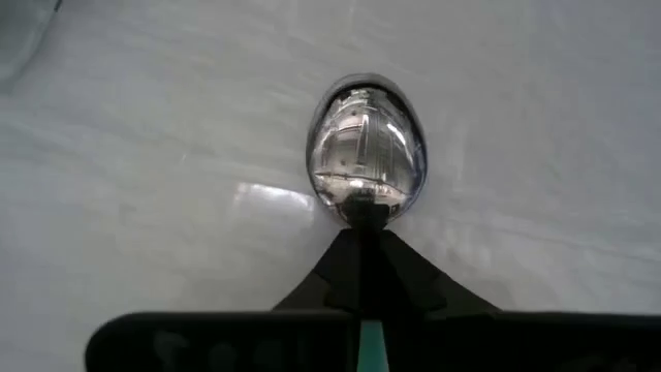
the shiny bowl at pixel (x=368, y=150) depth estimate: 9.7 centimeters.
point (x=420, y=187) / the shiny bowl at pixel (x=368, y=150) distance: 2.0 centimeters.
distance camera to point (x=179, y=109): 10.7 centimeters.
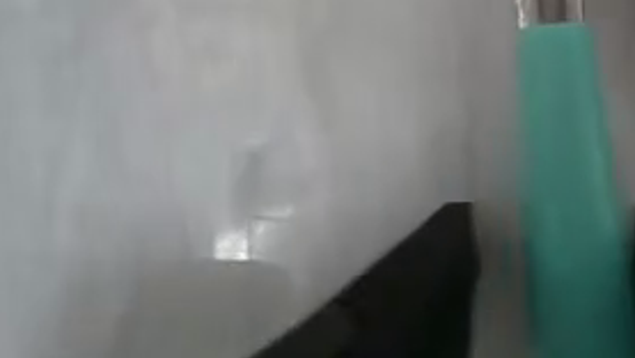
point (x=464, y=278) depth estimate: 8.9 centimeters.
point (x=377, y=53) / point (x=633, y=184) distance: 4.4 centimeters.
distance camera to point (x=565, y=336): 9.7 centimeters.
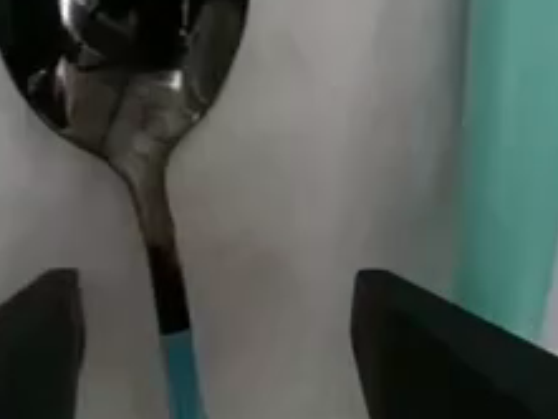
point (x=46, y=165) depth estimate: 11.0 centimeters.
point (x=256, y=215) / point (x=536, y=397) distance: 5.6 centimeters.
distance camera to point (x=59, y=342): 8.9 centimeters.
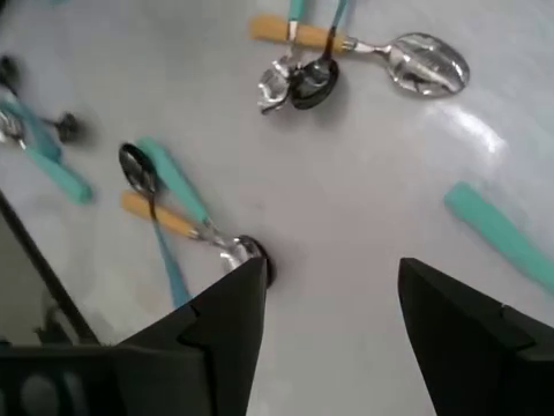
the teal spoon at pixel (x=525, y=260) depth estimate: 23.9 centimeters.
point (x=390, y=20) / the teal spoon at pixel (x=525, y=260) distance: 20.6 centimeters.
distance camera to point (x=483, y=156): 25.8 centimeters.
